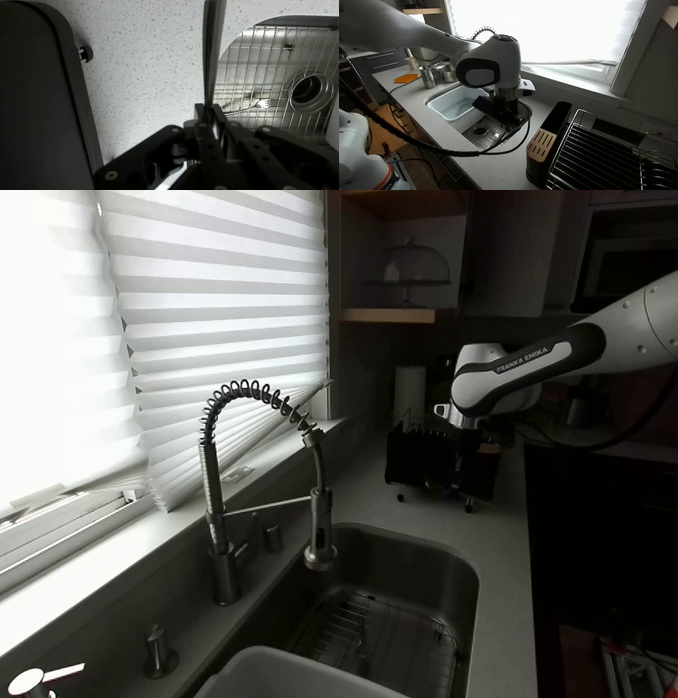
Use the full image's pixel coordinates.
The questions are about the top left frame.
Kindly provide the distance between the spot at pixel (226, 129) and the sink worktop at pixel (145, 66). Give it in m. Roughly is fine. 0.17 meters
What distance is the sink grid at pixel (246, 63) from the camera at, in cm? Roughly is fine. 50 centimeters
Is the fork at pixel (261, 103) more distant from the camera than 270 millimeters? yes
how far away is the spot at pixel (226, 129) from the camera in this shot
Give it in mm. 125 millimeters
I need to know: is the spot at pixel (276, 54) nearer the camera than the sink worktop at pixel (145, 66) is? no
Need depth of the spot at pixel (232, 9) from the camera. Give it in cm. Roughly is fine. 25 centimeters
